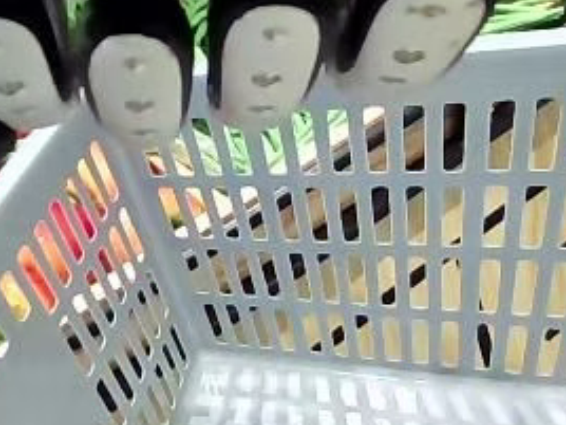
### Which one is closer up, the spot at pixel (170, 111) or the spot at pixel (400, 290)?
spot at pixel (170, 111)

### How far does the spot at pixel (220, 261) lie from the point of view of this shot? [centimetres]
37.1

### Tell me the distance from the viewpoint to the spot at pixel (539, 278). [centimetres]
34.3

